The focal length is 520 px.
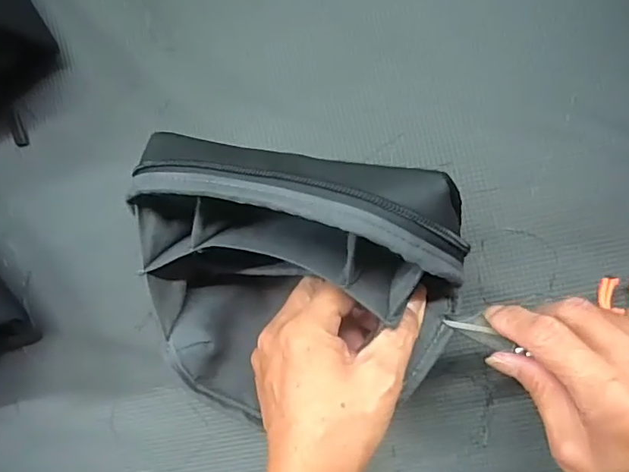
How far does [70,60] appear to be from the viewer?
15.05 inches

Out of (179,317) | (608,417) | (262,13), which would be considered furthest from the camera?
(262,13)

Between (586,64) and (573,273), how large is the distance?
0.432ft

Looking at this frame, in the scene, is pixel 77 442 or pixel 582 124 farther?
pixel 77 442

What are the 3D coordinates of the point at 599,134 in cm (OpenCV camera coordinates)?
(17.9, -6.3, 33.3)

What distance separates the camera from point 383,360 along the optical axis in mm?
235

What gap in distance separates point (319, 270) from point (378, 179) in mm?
54

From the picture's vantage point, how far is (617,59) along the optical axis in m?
0.33

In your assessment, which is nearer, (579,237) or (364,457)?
(364,457)

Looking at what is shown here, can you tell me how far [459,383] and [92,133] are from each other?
320 mm

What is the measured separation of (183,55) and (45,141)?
123 millimetres

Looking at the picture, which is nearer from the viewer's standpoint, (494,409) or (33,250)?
(494,409)

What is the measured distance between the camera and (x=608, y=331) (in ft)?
0.73

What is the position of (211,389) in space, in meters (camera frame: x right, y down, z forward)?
(-0.060, 0.089, 0.300)

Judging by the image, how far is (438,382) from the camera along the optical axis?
1.167ft

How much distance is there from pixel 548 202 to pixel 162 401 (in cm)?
30.3

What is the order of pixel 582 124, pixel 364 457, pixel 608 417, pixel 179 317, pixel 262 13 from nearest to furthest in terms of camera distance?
pixel 608 417
pixel 364 457
pixel 179 317
pixel 582 124
pixel 262 13

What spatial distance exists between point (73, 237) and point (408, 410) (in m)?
0.28

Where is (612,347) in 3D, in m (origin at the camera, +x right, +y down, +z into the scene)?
(0.122, 0.046, 0.218)

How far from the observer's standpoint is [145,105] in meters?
0.38

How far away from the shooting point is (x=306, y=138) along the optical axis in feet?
1.19

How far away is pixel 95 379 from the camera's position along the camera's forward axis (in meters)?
0.39

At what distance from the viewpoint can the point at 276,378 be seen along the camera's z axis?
24.1 centimetres
